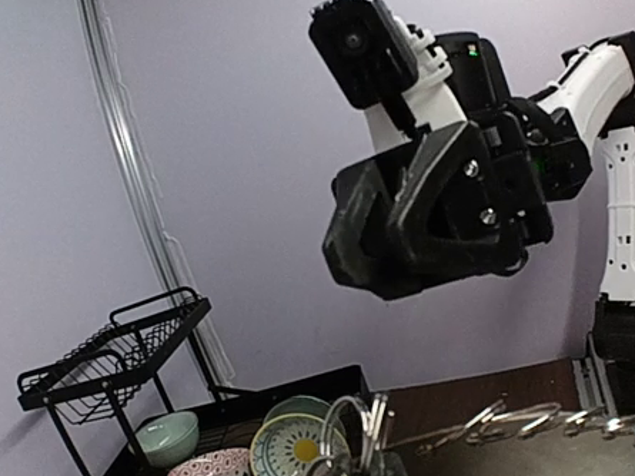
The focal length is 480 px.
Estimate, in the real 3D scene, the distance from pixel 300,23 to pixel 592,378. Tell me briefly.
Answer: About 69.9 centimeters.
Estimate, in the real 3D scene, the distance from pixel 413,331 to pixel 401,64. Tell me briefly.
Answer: About 61.6 centimeters.
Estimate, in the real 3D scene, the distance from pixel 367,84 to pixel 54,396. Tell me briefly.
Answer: About 50.0 centimeters.
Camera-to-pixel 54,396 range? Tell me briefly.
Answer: Depth: 48.6 centimeters.
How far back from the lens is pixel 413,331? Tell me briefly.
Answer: 76.1 centimeters or so.
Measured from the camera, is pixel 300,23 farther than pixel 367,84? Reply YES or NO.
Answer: YES
